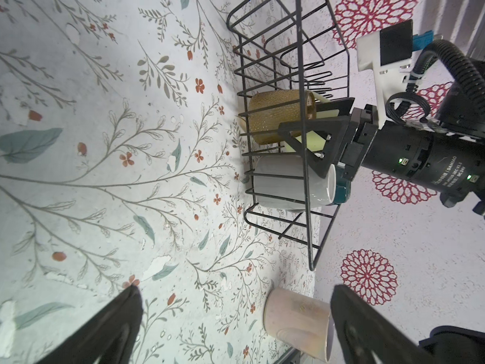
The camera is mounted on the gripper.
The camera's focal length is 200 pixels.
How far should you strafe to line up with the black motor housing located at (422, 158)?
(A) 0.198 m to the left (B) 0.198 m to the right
(B) 0.198 m to the right
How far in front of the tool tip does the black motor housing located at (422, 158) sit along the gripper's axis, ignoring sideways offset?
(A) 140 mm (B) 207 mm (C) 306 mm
(A) 140 mm
